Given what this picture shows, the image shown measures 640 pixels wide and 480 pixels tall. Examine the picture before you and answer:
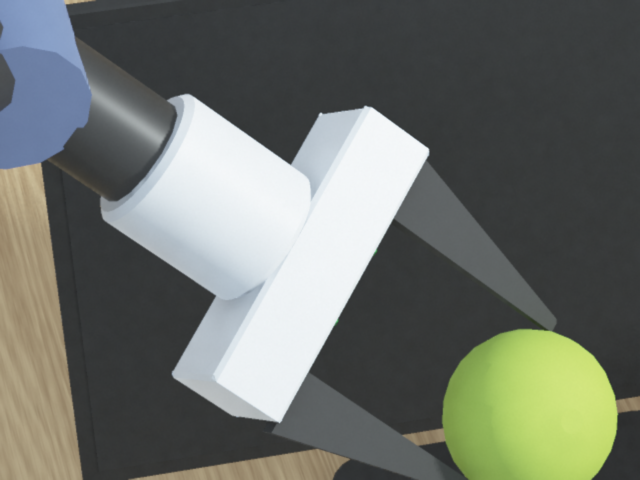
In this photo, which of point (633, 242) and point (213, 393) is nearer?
point (213, 393)

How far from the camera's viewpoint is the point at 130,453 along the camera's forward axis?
1.21 m

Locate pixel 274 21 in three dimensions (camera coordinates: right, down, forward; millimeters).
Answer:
(-20, -98, 1030)

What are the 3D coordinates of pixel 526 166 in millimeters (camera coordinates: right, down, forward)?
(101, -36, 1125)

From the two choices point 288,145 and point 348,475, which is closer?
point 288,145

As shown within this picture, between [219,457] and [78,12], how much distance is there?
1.036ft

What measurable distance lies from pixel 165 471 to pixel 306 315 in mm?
323

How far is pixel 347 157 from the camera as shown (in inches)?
36.94

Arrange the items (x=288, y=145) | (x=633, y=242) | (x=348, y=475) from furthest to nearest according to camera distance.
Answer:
(x=348, y=475) > (x=633, y=242) > (x=288, y=145)

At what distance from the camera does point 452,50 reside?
1.06 metres

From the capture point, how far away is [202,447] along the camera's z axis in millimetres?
1221

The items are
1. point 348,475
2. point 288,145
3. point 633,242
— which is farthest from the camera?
point 348,475

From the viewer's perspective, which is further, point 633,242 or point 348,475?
point 348,475

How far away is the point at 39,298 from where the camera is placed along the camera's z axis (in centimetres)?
150.2

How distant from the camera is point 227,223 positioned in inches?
35.77

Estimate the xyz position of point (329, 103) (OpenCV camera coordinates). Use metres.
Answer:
(0.004, -0.064, 1.071)

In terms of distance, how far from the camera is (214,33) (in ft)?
3.37

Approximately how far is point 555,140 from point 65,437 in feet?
1.44

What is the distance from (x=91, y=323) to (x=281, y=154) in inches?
5.37

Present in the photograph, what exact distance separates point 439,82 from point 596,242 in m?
0.15

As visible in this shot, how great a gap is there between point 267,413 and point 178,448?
0.996ft

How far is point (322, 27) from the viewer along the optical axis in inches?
40.88

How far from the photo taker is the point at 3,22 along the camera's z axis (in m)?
0.87
